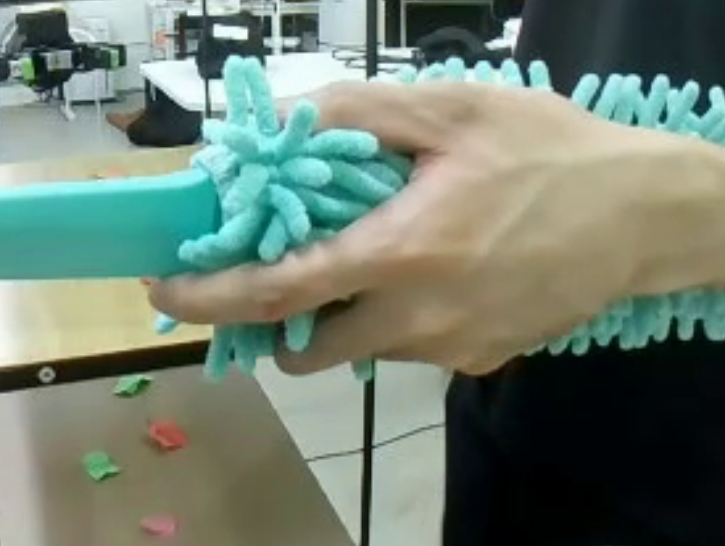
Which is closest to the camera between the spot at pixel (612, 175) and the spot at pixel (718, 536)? The spot at pixel (612, 175)
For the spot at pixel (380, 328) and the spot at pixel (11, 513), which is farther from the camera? The spot at pixel (11, 513)
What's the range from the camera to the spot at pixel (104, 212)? 27.0cm
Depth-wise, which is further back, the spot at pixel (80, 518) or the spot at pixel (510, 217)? The spot at pixel (80, 518)
